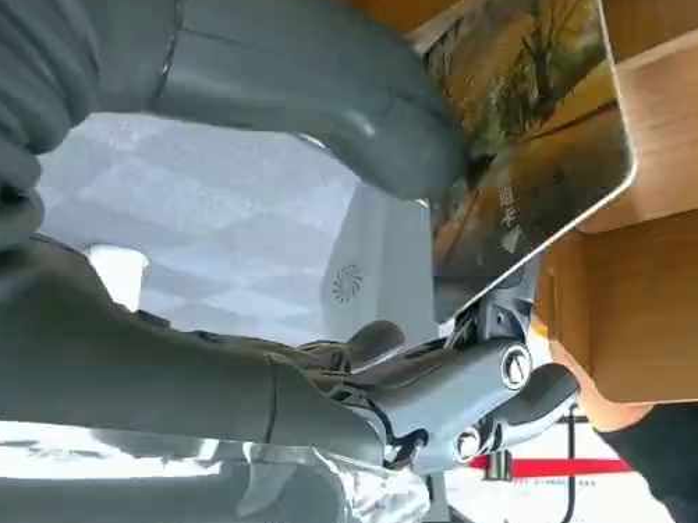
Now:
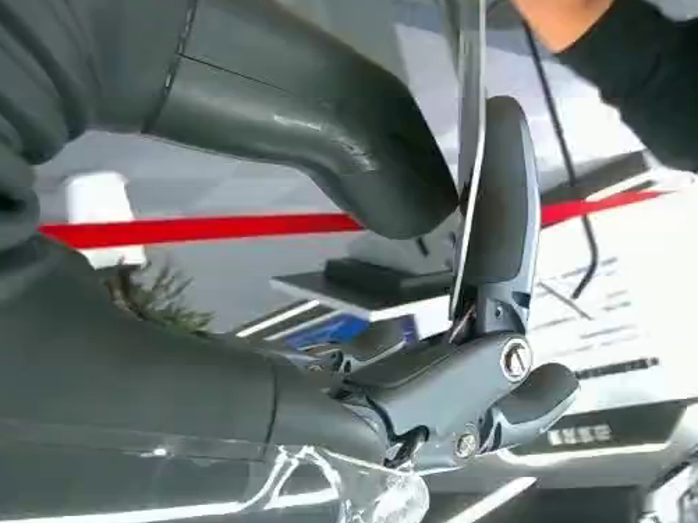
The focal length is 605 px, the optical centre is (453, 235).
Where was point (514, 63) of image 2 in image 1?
hidden
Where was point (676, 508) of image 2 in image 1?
out of view
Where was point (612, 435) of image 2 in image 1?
out of view
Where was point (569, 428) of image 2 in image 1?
out of view
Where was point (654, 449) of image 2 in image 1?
out of view
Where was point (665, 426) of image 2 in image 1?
out of view
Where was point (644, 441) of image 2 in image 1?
out of view
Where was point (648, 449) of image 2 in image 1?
out of view
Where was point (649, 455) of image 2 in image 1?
out of view
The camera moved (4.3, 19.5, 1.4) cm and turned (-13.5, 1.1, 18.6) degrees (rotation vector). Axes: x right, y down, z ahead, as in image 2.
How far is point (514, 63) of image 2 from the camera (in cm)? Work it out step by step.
Match in image 1: hidden, so can't triangulate
Depth: about 280.2 cm
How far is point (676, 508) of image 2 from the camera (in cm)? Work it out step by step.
Match in image 1: out of view, so can't triangulate
Depth: about 255.9 cm
